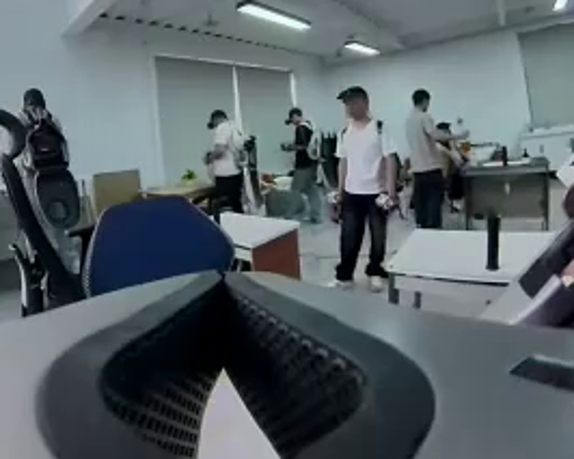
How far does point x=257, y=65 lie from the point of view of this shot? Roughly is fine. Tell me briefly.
Looks like 4.9 m.

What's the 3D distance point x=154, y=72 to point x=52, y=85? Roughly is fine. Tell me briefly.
roughly 1.3 m

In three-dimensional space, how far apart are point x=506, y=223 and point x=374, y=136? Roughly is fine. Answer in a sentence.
I get 1.8 m.

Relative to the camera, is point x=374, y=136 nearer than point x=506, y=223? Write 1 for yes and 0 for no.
1

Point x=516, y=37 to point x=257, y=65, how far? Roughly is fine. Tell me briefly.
~4.3 m

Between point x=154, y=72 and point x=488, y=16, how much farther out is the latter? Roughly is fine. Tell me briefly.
Estimated 0.8 m.

